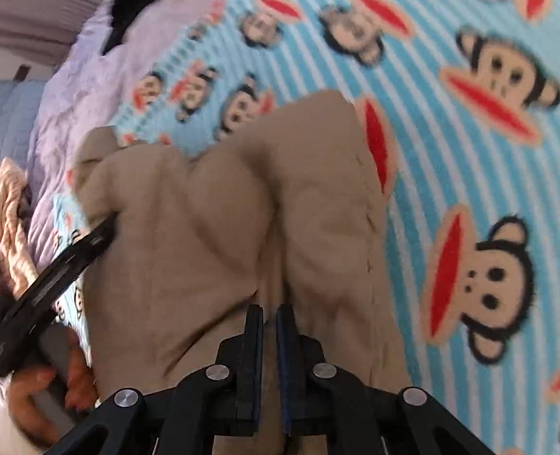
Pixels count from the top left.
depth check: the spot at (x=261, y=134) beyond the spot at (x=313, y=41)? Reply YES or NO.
NO

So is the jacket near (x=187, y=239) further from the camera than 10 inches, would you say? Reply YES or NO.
NO

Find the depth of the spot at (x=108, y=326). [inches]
6.2 inches

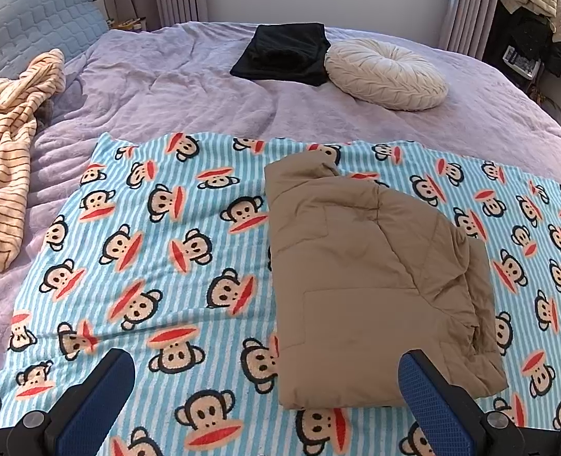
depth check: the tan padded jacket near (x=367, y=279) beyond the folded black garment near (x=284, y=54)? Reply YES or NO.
NO

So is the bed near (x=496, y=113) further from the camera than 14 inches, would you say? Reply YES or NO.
YES

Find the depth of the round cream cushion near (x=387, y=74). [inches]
28.6 inches

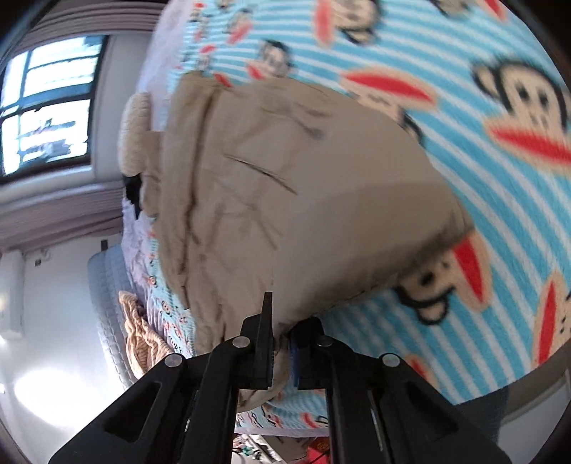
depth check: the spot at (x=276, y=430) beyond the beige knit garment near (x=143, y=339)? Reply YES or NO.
NO

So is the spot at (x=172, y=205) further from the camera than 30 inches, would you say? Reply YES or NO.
NO

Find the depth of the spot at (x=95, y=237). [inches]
71.3 inches

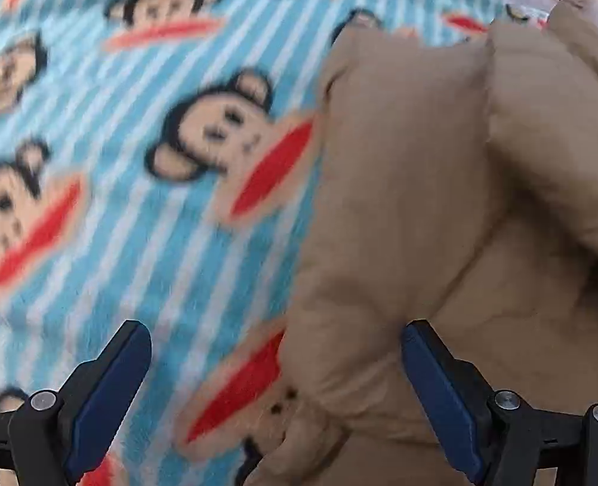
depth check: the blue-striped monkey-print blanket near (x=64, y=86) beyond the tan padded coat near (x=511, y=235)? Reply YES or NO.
YES

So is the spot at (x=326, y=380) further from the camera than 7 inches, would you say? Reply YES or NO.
NO

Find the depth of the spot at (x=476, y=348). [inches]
4.4 inches

